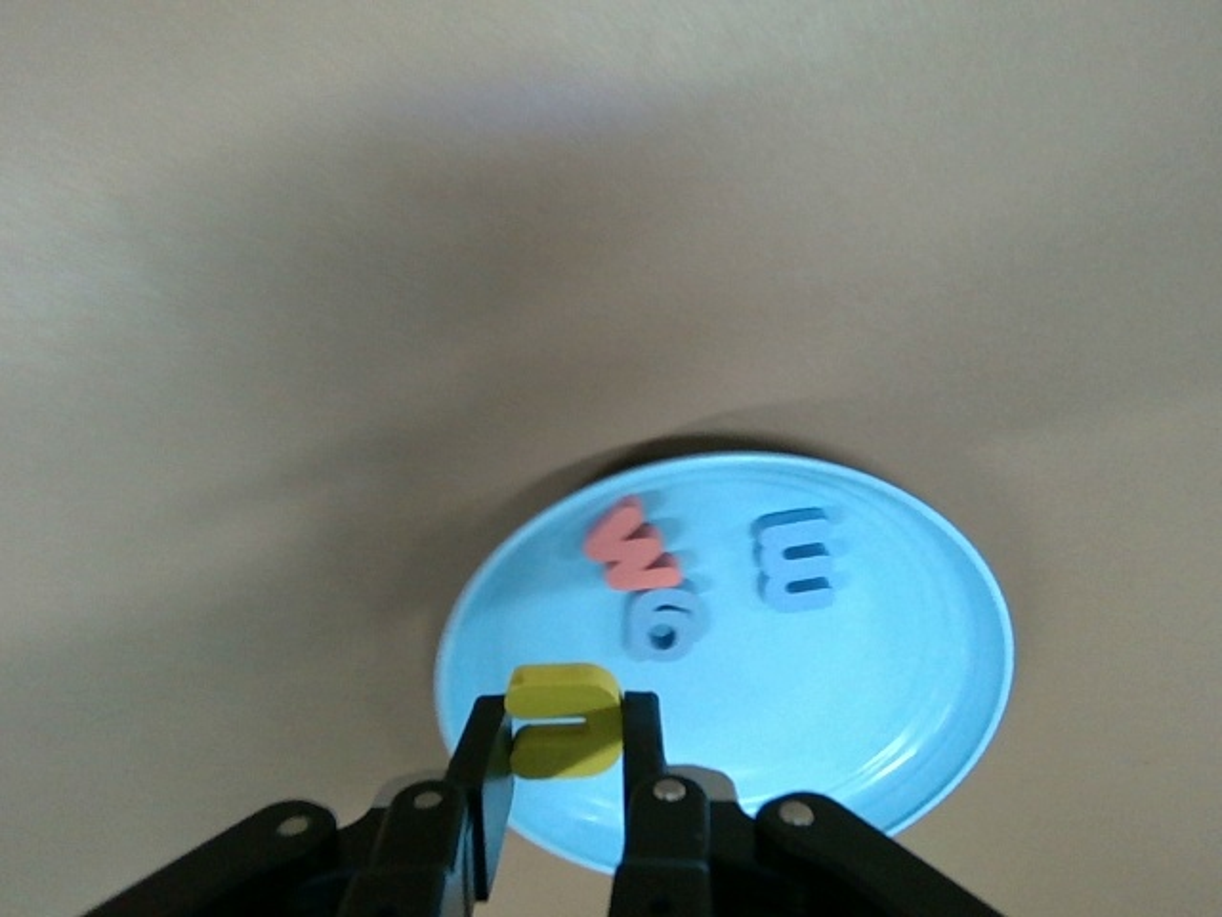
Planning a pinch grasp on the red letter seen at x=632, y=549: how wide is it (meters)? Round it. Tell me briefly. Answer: I'd put it at 0.02 metres.
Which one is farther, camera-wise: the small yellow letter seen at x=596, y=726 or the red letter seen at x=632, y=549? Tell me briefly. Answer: Probably the red letter.
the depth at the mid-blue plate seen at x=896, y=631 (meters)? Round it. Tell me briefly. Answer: I'd say 0.27 metres.
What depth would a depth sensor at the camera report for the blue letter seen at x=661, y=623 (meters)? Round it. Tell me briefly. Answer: Somewhere near 0.26 metres.
